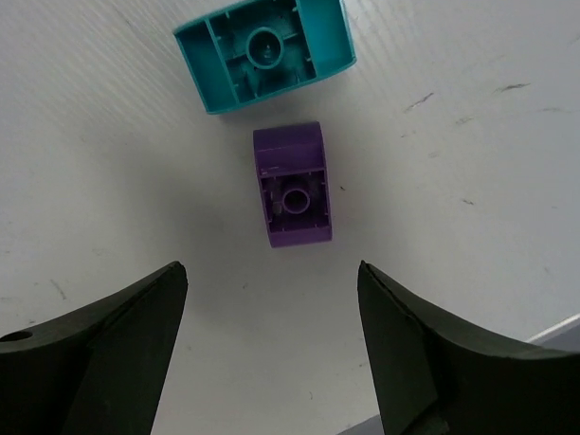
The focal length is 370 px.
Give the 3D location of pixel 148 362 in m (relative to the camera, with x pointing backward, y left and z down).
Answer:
(-0.107, 0.042, 0.043)

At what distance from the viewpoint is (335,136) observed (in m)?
0.18

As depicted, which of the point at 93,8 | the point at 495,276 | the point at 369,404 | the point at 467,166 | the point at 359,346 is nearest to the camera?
the point at 93,8

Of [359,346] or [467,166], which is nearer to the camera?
[467,166]

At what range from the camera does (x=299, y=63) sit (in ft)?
0.43

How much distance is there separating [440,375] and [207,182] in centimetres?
15.1

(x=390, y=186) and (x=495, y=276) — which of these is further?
(x=495, y=276)

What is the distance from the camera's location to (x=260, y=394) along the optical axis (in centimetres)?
27.5

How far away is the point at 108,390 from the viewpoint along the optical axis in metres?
0.08

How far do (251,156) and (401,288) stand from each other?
0.11 m

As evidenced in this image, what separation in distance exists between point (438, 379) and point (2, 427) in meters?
0.07

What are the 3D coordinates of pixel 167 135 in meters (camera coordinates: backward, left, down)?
(-0.181, 0.060, -0.040)

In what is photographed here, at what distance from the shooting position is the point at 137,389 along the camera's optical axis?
0.326 ft

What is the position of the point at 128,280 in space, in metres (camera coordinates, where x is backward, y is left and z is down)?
(-0.222, 0.098, 0.038)

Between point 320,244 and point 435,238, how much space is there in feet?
0.22

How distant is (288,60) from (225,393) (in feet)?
0.79

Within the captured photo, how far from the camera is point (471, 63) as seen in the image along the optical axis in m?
0.17

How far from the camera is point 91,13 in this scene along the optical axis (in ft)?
0.51

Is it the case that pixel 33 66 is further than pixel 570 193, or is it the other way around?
pixel 570 193

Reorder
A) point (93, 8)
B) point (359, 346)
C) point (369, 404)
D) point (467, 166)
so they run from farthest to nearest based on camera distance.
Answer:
1. point (369, 404)
2. point (359, 346)
3. point (467, 166)
4. point (93, 8)

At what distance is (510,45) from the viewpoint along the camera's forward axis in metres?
0.17

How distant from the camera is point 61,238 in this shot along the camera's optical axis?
0.21 metres

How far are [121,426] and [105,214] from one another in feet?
0.45
